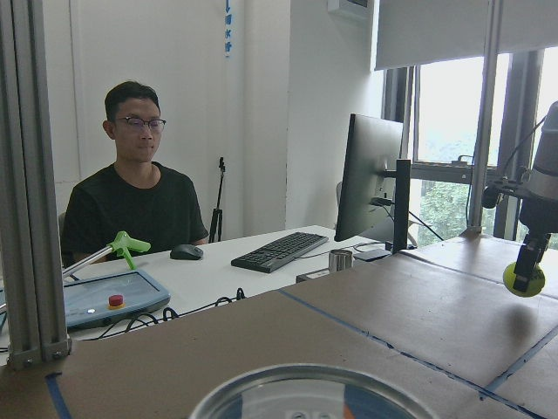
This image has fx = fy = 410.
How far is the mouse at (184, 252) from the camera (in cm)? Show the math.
Real size: about 9.9 cm
Edges: (171, 252), (202, 252)
Size in the image = 202 - 171 = 31 px
Distance = focal length * real size / size in the image = 410 * 9.9 / 31 = 130.9 cm
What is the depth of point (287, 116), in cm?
237.0
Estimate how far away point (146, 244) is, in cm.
123.7
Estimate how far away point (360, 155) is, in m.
1.034
